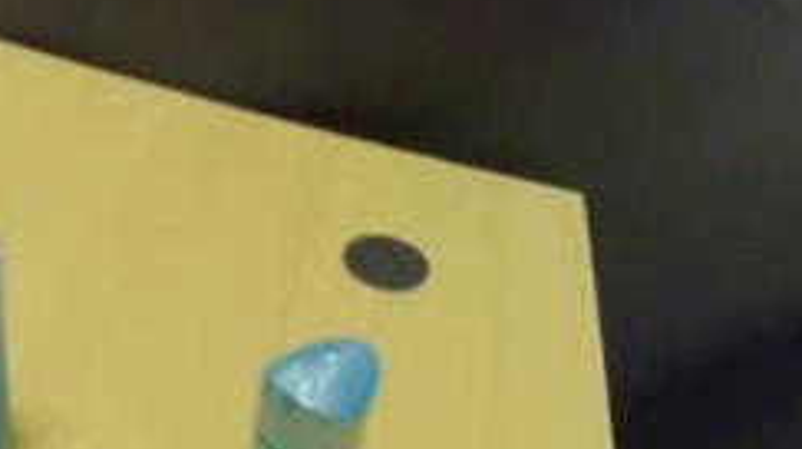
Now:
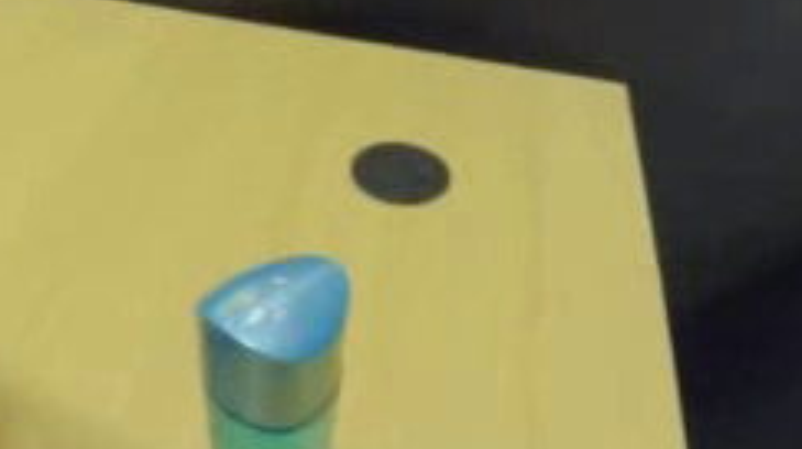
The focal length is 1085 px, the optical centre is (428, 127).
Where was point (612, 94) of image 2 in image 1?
[572, 204]
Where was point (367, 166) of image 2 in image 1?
[358, 254]
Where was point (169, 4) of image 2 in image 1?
[178, 94]
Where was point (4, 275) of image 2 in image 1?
[32, 336]
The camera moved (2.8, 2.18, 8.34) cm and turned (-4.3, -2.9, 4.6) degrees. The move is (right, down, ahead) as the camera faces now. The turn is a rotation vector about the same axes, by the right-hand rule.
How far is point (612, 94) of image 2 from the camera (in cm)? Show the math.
Match in image 1: (572, 204)
Lens distortion: too large to triangulate
Estimated depth ≈ 75.5 cm
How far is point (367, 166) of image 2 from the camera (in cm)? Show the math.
Match in image 1: (358, 254)
Lens distortion: too large to triangulate
Estimated depth ≈ 63.6 cm
